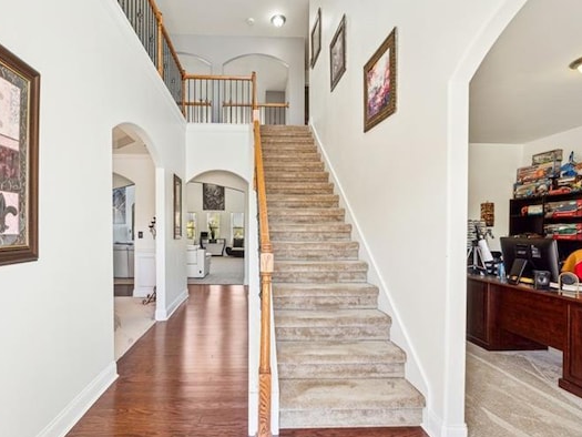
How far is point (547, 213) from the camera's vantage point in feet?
17.1

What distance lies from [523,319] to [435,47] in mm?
2639

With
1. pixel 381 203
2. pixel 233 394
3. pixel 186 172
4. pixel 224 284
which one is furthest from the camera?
pixel 224 284

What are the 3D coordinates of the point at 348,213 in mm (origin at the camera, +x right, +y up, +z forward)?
(653, 57, 3813)

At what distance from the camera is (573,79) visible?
359 centimetres

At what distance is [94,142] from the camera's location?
240 centimetres

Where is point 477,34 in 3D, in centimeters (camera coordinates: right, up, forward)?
(95, 95, 175)

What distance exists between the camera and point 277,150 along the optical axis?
535 centimetres

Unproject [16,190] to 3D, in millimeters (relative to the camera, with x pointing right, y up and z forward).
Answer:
(-1410, 145, 1568)

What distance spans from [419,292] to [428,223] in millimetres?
498

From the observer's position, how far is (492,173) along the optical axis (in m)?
5.92

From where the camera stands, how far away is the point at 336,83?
443 centimetres

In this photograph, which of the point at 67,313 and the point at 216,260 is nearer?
the point at 67,313

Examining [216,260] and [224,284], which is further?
[216,260]

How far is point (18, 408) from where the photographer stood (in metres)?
1.59

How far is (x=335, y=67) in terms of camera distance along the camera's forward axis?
450 cm

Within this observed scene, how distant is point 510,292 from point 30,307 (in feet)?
13.0

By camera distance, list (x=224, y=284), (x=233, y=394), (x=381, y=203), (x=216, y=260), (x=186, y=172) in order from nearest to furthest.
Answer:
(x=233, y=394)
(x=381, y=203)
(x=186, y=172)
(x=224, y=284)
(x=216, y=260)

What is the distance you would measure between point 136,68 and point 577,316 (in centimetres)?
447

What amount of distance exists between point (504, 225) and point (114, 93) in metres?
6.29

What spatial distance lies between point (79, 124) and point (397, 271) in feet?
8.63

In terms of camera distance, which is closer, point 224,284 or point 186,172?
point 186,172

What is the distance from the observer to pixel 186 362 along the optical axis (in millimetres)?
3056
